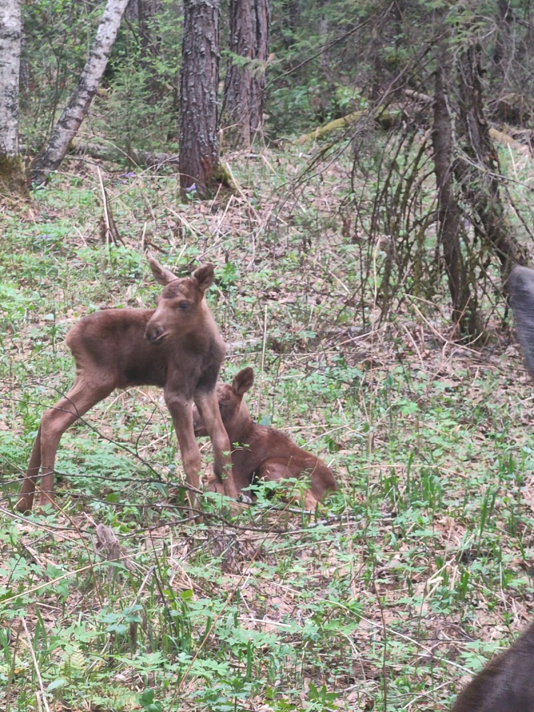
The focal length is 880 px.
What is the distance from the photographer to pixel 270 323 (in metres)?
10.8

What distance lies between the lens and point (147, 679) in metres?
4.17

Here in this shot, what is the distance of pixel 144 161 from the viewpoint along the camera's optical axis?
17438 millimetres

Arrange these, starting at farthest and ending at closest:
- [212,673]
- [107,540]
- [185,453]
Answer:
[185,453]
[107,540]
[212,673]

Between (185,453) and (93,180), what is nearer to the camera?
(185,453)

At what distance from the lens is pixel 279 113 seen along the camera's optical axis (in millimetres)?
20453

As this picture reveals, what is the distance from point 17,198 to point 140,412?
7.42 m

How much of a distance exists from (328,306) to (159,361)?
4.61m

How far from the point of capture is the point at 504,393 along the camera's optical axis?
30.0 ft

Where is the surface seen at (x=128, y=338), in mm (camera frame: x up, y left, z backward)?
(142, 1116, -7129)

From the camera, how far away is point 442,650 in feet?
15.5

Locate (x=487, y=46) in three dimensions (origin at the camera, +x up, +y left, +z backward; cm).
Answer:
(322, -230, -921)

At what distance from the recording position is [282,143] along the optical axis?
1900 centimetres

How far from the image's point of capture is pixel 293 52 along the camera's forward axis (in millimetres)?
10367

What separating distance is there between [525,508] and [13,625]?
380 centimetres

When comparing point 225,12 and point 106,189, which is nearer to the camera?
point 106,189

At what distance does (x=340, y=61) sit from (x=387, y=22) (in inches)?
27.6

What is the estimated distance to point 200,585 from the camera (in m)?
5.24

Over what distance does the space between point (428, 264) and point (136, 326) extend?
4.51 metres

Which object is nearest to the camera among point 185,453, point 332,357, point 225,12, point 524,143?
point 185,453

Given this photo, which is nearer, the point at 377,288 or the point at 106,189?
the point at 377,288

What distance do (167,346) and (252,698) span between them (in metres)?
3.38

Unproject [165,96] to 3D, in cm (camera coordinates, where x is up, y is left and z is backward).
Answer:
(600, 234, -2047)
